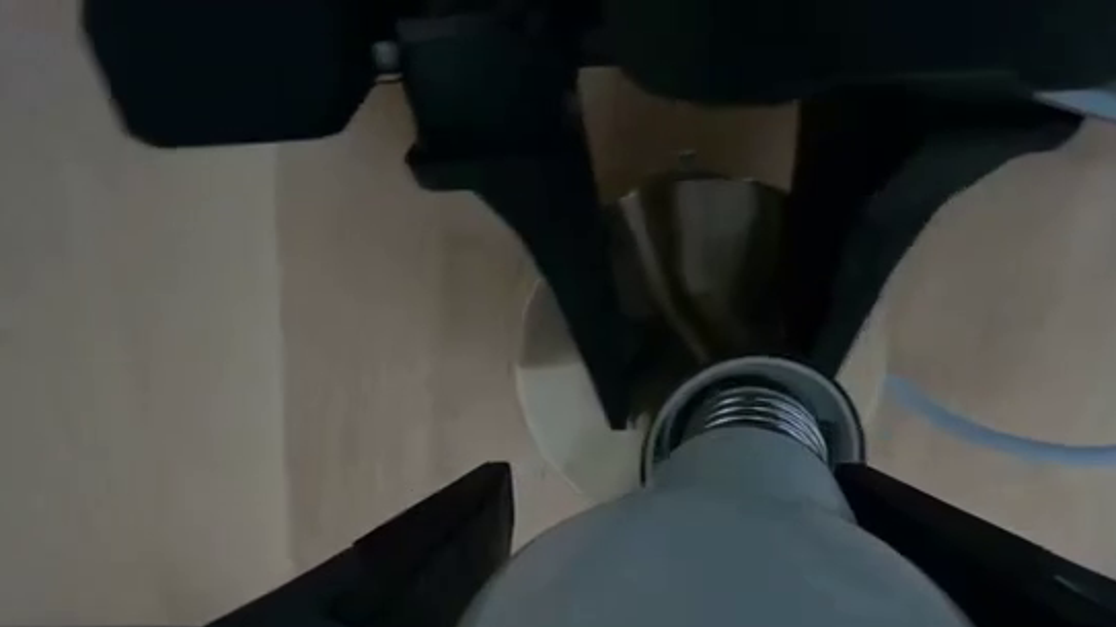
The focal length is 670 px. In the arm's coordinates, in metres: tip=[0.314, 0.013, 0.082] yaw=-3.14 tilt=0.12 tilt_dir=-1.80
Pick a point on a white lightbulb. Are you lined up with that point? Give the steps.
White lightbulb: at (738, 597)
Spot straight below the gripper: (668, 466)
Gap right in the image: about -0.001 m
Gap up in the image: about 0.010 m (measured parallel to the ground, though from here the point appears below the landing spot)
Image right, in the arm's axes = (cos(yaw), sin(yaw)) = (cos(-3.14), sin(-3.14)) = (-1.000, -0.002)
Image up, in the arm's axes = (-sin(yaw), cos(yaw)) = (0.002, -1.000)
Move = gap right * image right + gap up * image up = -0.001 * (-1.000, -0.002) + 0.010 * (0.002, -1.000) = (0.001, -0.010) m
Goal = tip + move = (0.314, 0.013) + (0.001, -0.010) = (0.315, 0.003) m
Length of the move = sqrt(0.001^2 + (-0.010)^2) = 0.010 m
Lined up (within 0.02 m)? 0.010 < 0.02, so yes
